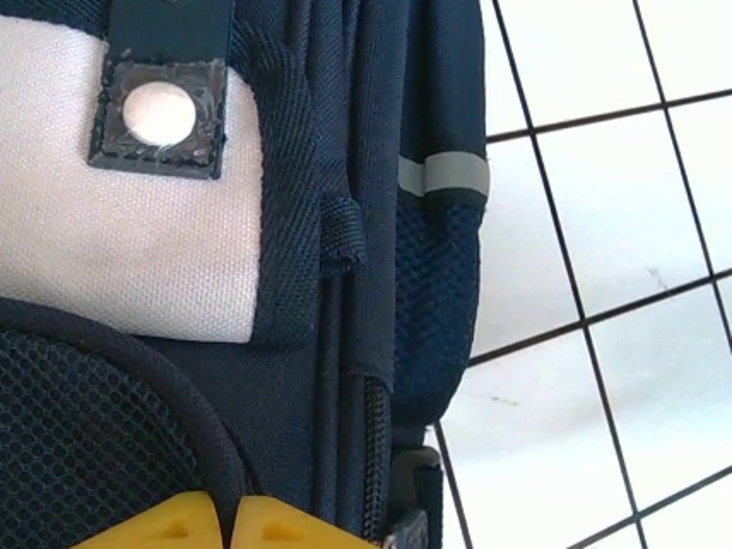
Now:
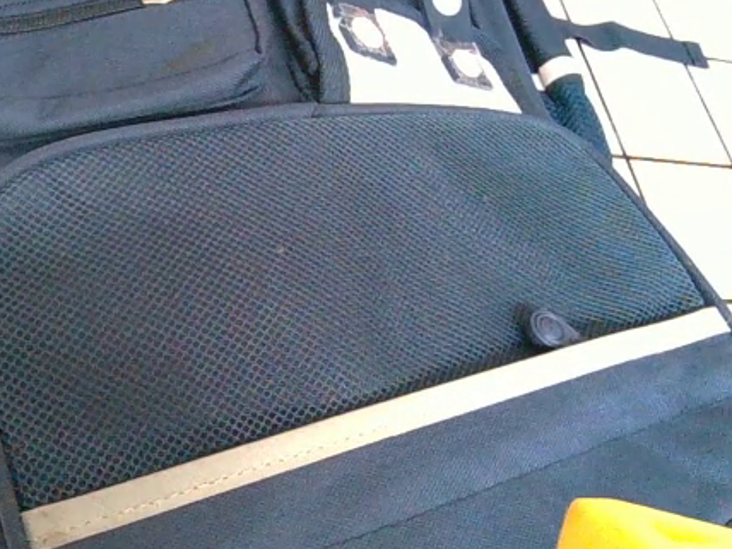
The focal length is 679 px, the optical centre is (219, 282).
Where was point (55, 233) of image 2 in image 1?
out of view
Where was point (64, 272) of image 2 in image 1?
out of view
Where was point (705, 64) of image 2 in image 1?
out of view
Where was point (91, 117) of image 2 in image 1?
out of view
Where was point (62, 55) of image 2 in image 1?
out of view
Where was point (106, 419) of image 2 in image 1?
out of view
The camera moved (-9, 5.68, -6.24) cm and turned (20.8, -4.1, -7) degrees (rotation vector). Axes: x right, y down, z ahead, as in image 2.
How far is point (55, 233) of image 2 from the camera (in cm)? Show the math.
In image 1: out of view, so can't triangulate
Depth ≈ 18.0 cm
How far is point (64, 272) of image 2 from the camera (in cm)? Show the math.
In image 1: out of view, so can't triangulate
Depth ≈ 17.5 cm
